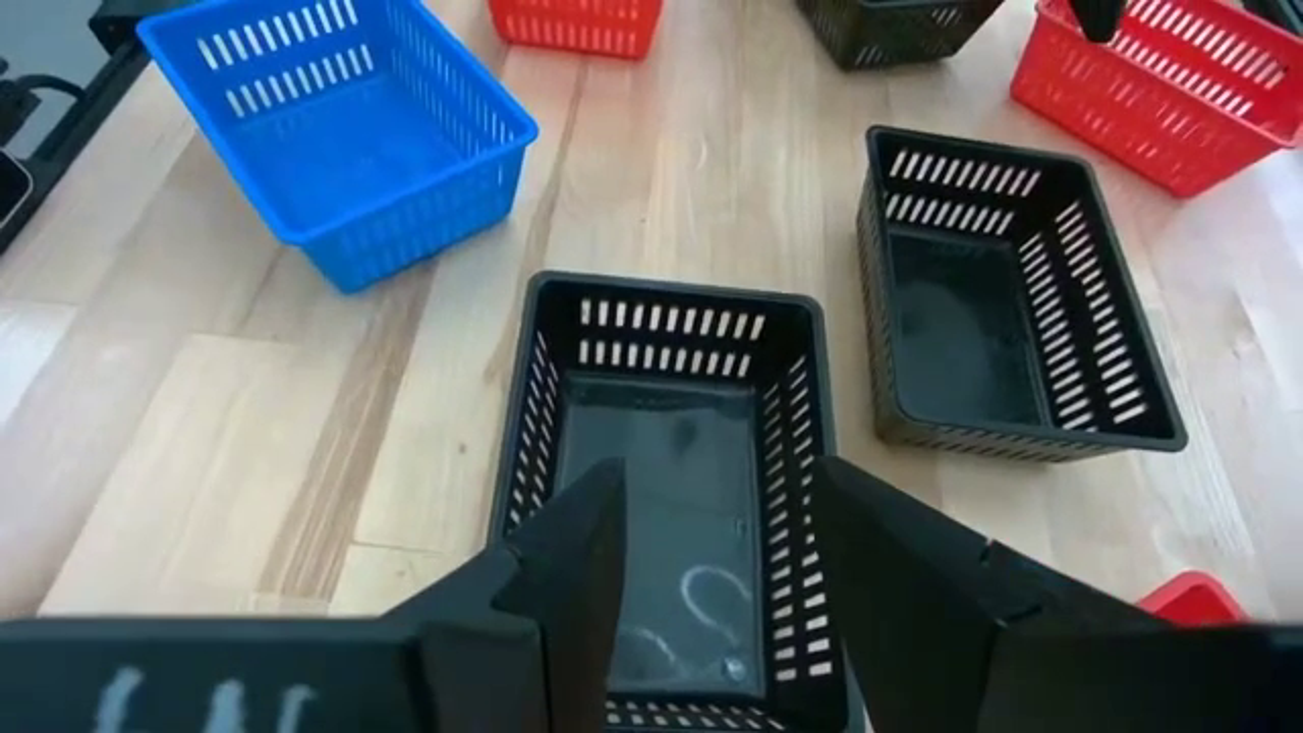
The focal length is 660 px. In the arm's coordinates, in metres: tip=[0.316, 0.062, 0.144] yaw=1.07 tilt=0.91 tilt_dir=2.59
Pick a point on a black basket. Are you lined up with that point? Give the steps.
Black basket: pixel (683, 469)
Spot straight below the gripper: (659, 638)
Offset right in the image ≈ 0.010 m
Offset up in the image ≈ 0.066 m
Image right, in the arm's axes = (cos(yaw), sin(yaw)) = (cos(1.07), sin(1.07)) = (0.480, 0.877)
Image up, in the arm's axes = (-sin(yaw), cos(yaw)) = (-0.877, 0.480)
Move = offset right * image right + offset up * image up = 0.010 * (0.480, 0.877) + 0.066 * (-0.877, 0.480) = (-0.053, 0.040) m
New position = tip + move = (0.316, 0.062) + (-0.053, 0.040) = (0.263, 0.102) m
Length of the move = sqrt((-0.053)^2 + 0.040^2) = 0.066 m
Lined up (within 0.02 m)? 0.066 >= 0.02, so no
